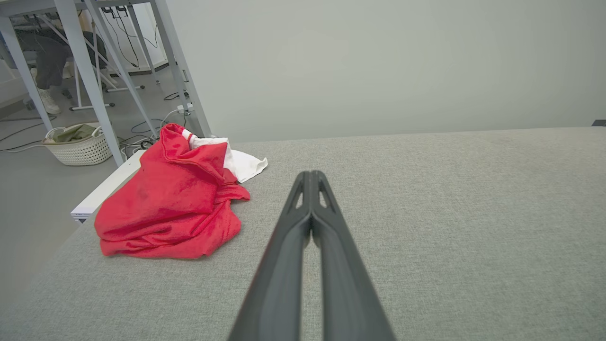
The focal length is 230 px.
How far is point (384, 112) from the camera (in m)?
0.649
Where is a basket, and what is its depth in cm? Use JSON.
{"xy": [87, 152], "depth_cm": 107.8}
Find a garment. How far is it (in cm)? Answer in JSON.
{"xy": [167, 217], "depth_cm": 27.8}
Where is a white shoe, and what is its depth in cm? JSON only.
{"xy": [43, 93], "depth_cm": 172.7}
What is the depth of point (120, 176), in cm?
75.5
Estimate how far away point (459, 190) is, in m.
0.306
